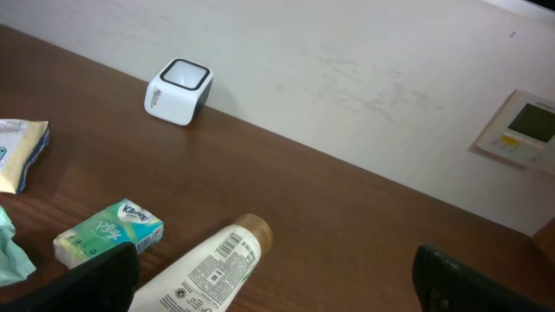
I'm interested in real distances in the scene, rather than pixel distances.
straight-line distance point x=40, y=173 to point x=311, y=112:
18.3 in
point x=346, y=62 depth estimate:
21.8 in
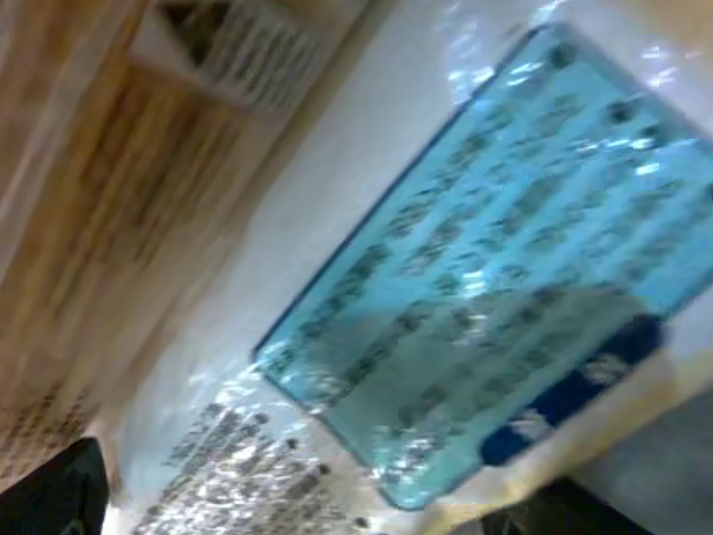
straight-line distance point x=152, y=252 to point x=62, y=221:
0.5 in
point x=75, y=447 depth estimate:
3.2 in
